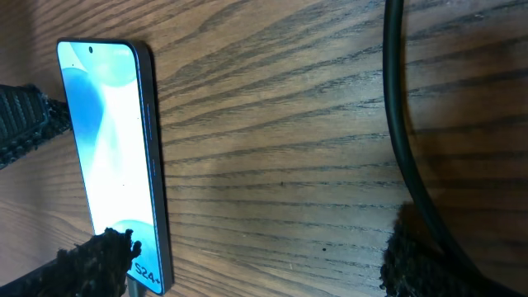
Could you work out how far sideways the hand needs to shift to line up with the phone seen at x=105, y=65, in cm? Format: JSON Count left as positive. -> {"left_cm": 8.0}
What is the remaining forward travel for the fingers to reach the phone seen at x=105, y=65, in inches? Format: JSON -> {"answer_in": 2.7}
